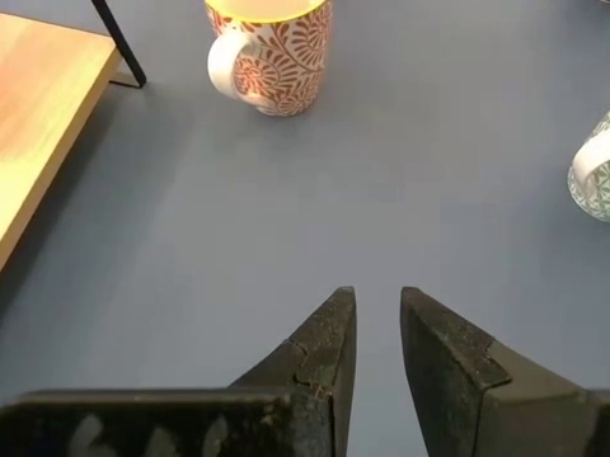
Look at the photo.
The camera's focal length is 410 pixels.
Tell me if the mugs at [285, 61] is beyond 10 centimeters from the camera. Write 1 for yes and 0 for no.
1

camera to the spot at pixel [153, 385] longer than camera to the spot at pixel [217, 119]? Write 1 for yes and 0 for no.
0

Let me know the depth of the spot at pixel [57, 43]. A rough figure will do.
Depth: 33 centimeters.

